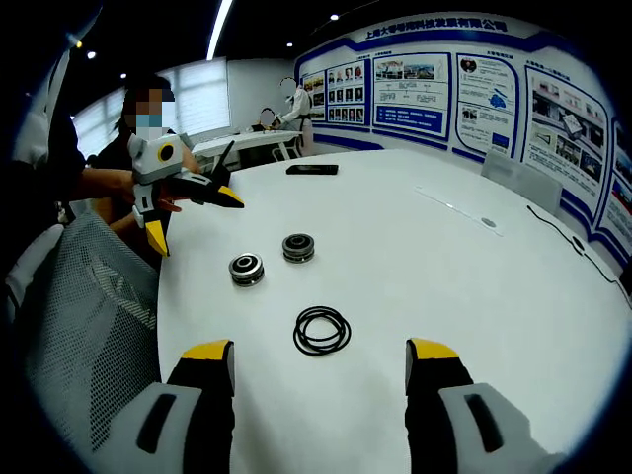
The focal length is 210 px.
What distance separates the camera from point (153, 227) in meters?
0.186

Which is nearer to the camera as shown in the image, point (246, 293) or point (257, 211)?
point (246, 293)

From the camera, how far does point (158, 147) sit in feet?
0.629

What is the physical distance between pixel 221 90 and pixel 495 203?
4.277 m

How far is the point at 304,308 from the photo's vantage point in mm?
205

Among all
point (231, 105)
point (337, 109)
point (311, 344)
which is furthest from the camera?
point (231, 105)

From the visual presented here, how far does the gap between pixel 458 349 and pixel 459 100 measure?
225.0cm

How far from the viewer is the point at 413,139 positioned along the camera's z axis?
2.003m

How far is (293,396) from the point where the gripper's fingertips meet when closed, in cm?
6.1

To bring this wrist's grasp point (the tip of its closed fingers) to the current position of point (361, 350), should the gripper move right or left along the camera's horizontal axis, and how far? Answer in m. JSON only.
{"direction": "right", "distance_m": 0.032}

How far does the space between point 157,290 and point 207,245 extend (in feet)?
0.366

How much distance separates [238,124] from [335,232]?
3996 mm

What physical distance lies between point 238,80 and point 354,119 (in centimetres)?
243.5

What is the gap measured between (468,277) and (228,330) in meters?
0.297

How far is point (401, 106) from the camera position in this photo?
1.897 metres

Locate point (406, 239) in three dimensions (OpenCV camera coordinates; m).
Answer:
(0.134, -0.008, 0.307)

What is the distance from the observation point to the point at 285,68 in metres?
3.069

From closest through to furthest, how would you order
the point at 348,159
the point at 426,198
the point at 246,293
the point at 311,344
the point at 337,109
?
the point at 311,344
the point at 246,293
the point at 426,198
the point at 348,159
the point at 337,109

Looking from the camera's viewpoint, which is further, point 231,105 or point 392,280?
point 231,105

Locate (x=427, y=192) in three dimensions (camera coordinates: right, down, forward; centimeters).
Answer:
(27.9, -13.8, 48.4)

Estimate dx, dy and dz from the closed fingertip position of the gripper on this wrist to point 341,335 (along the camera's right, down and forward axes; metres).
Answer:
(0.015, 0.020, 0.049)

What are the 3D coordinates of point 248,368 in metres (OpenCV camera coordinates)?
(-0.061, 0.106, 0.148)

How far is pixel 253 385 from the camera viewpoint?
13.5cm

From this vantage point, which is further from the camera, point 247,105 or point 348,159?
point 247,105

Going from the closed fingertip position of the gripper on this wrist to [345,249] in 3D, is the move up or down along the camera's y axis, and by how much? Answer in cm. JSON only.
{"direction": "up", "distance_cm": 5.5}

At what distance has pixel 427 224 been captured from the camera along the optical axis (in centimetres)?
34.5

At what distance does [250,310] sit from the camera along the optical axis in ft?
0.661
